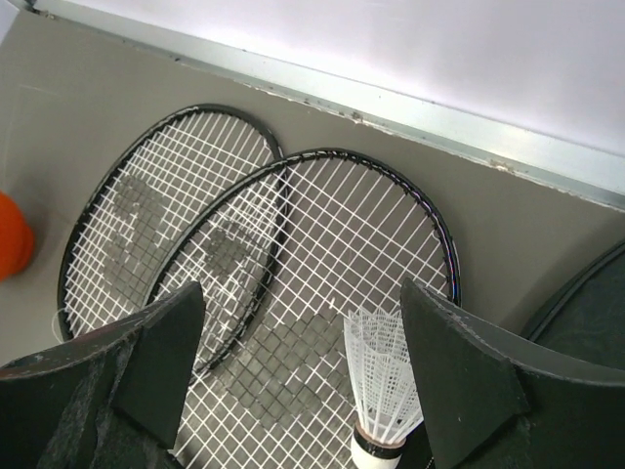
**What's the camera's distance to the spot at (487,282)?**
212 millimeters

**Please report the distance between the lens and the spot at (78,375).**
66 millimeters

**Looking from the camera, how much further away is the spot at (134,223) than the spot at (491,259)?**
104 millimeters

**is the spot at (156,119) closer than 560 millimeters to the camera
(Y/N)**
Y

